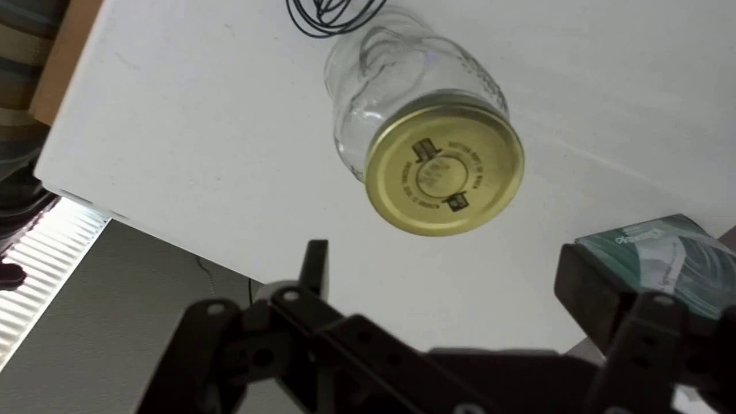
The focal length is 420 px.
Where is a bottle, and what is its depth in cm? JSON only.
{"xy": [428, 142], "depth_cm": 16.2}
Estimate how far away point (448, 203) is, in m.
0.18
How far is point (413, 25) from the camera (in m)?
0.31
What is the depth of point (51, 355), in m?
0.69
